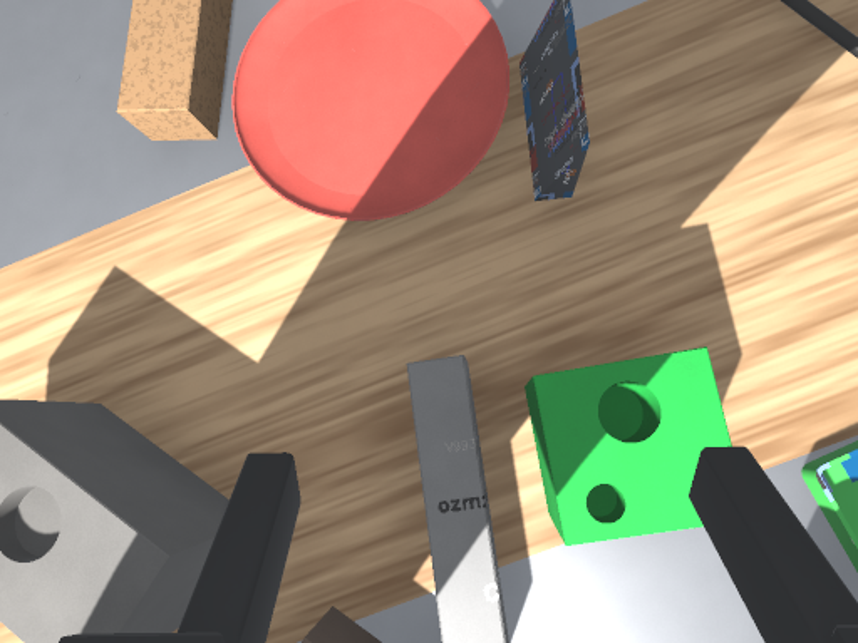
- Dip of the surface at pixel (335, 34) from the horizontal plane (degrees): 0
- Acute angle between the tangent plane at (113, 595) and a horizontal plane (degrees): 0
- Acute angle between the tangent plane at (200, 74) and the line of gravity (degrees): 1
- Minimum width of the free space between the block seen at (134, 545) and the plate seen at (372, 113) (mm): 139
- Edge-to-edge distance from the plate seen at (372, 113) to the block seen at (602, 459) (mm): 100
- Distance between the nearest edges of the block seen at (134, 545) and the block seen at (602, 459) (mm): 138
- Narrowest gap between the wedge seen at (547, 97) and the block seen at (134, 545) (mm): 207
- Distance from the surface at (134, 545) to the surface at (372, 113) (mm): 227
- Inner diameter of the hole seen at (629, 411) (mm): 21
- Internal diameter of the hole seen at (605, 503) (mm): 13
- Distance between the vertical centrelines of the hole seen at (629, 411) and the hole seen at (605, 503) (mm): 32
